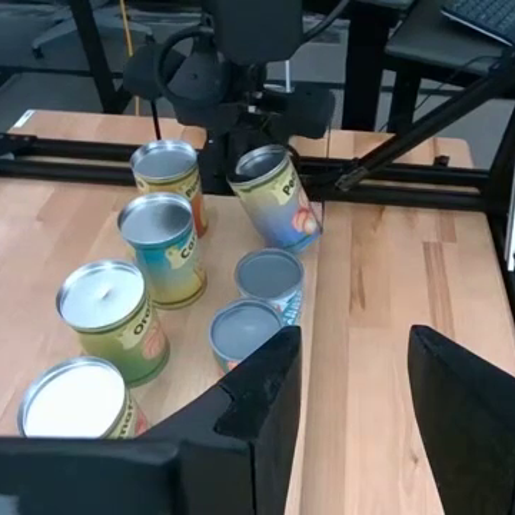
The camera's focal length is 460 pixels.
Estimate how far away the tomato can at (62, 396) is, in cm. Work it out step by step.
Actual size ≈ 6.8 cm
Edge pixels: (25, 396), (132, 398)
Size in the image = √((132 - 25)² + (398 - 396)²) = 107 px
Distance from the camera = focal length · actual size / size in the image = 460 · 6.8 / 107 = 29.2 cm
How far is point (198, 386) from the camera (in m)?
0.42
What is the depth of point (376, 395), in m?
0.46
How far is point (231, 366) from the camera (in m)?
0.38
